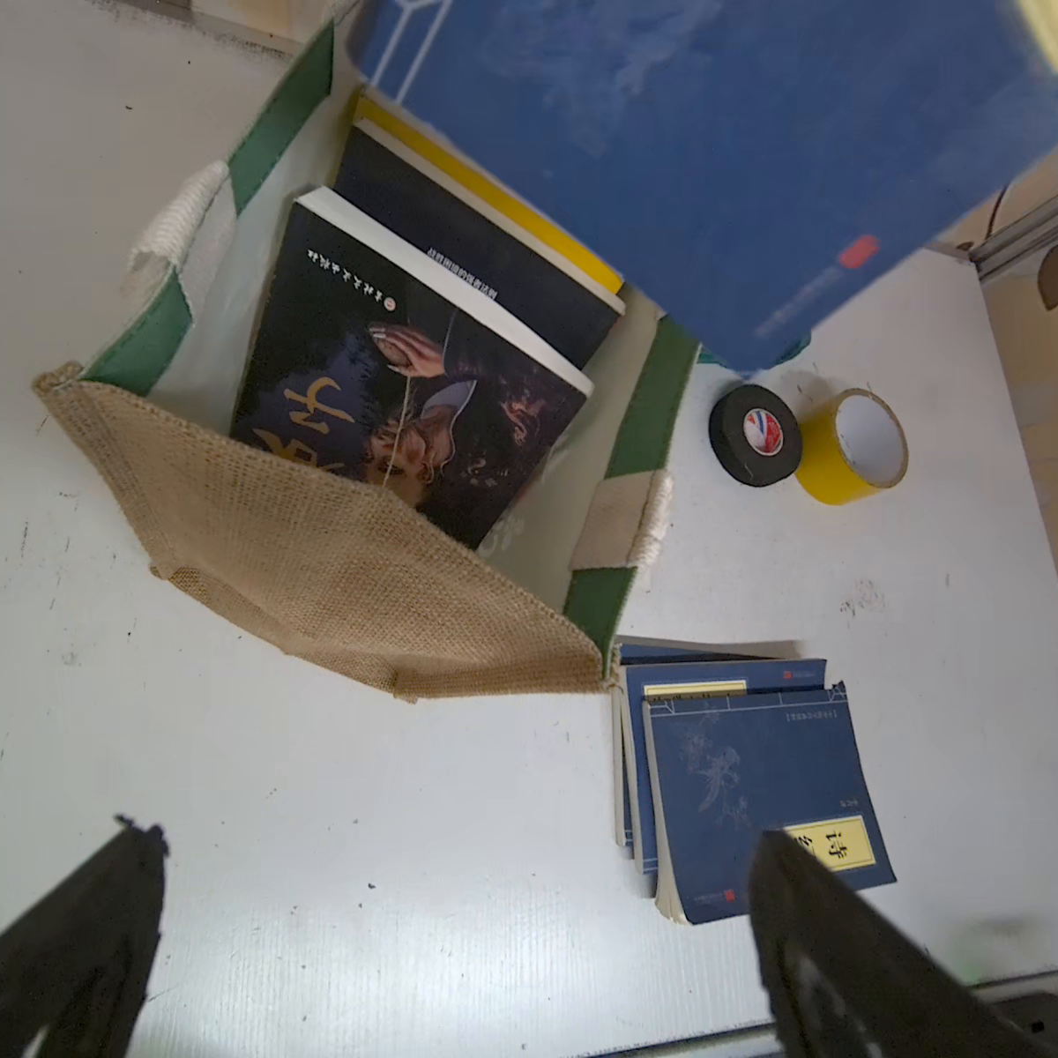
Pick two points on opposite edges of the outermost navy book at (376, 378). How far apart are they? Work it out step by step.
True span ~ 14.0 cm
Edges: (265, 302), (527, 480)
Apparent span = sqrt((527 - 265)**2 + (480 - 302)**2) = 317 px
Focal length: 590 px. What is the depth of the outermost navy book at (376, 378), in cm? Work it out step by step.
Depth = focal length * true span / apparent span = 590 * 14.0 / 317 = 26.1 cm
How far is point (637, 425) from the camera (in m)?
0.238
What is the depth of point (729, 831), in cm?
40.2
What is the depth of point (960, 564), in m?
0.584
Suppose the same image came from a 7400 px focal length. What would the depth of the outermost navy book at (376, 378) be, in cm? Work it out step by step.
Depth = focal length * true span / apparent span = 7400 * 14.0 / 317 = 326.8 cm
